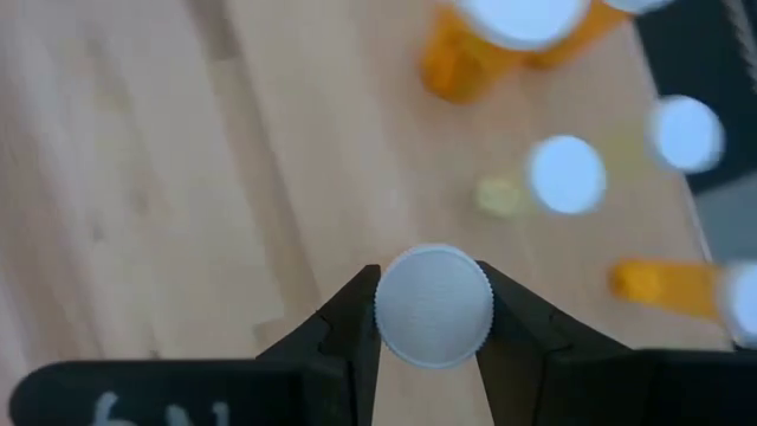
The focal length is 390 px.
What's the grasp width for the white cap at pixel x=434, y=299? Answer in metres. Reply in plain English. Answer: Around 0.025 metres, I'd say.
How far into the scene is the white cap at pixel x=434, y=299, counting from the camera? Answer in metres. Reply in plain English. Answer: Roughly 0.086 metres from the viewpoint.
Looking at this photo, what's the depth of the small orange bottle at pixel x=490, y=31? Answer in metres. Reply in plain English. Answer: It's roughly 0.119 metres from the lens.
